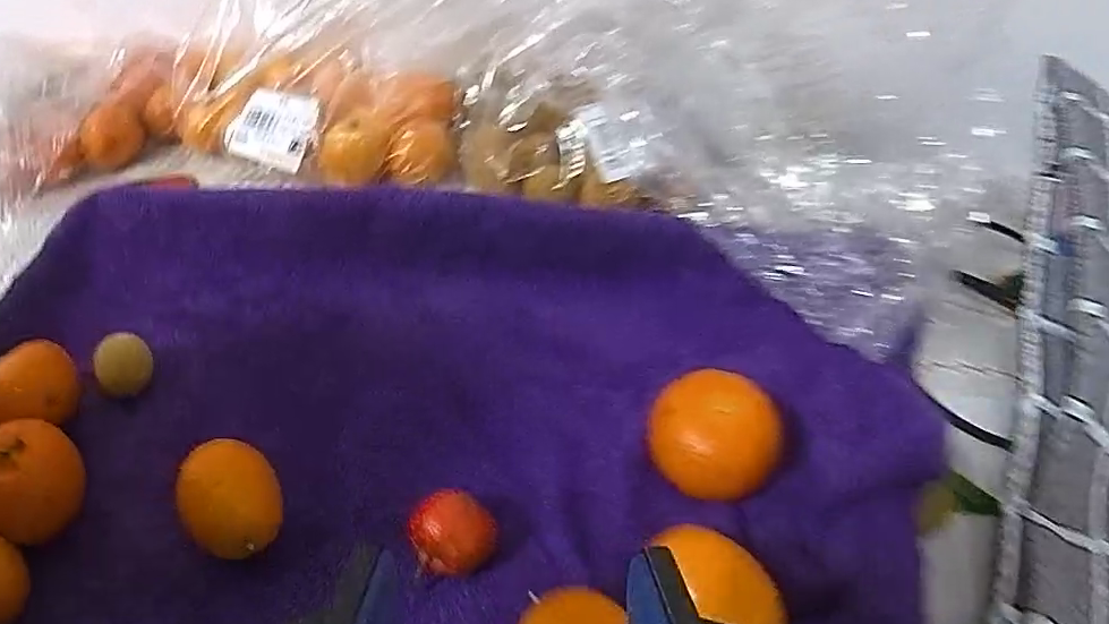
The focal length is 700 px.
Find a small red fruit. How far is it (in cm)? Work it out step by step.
Location: (453, 529)
Edges: (434, 494), (472, 571)
Size in pixels = √((472 − 434)² + (571 − 494)²) = 86 px
True size ≈ 2.4 cm
Distance from the camera = focal length × true size / size in pixels = 700 × 2.4 / 86 = 19.5 cm
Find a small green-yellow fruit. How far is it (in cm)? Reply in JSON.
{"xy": [124, 365], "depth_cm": 22.6}
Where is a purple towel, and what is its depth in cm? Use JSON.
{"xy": [384, 284], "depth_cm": 26.9}
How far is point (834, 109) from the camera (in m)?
0.219
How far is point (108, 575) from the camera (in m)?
0.189
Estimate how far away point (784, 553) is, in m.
0.191
